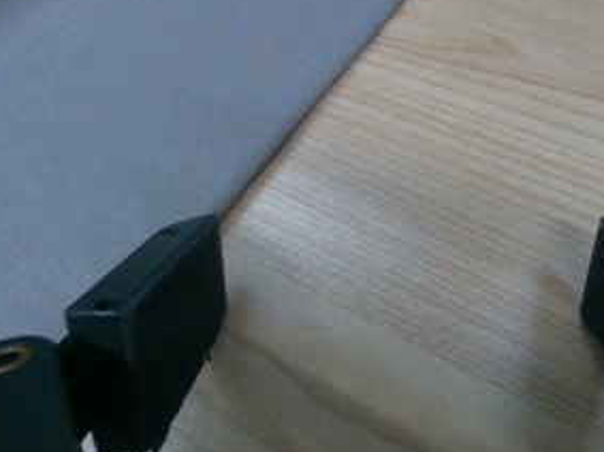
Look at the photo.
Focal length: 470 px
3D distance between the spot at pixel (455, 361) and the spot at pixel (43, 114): 12.8 centimeters
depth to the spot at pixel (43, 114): 13.8 centimeters
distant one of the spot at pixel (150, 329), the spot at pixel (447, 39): The spot at pixel (447, 39)
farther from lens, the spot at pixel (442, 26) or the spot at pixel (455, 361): The spot at pixel (442, 26)
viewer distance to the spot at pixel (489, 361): 9.3 centimeters
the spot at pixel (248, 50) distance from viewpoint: 14.3 centimeters
